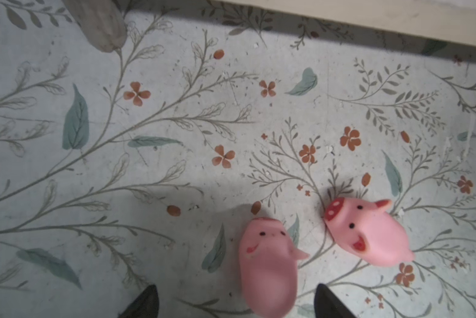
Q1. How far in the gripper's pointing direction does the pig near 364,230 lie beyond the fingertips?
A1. 27 millimeters

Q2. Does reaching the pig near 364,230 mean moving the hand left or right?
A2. right

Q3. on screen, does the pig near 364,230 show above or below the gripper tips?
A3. above

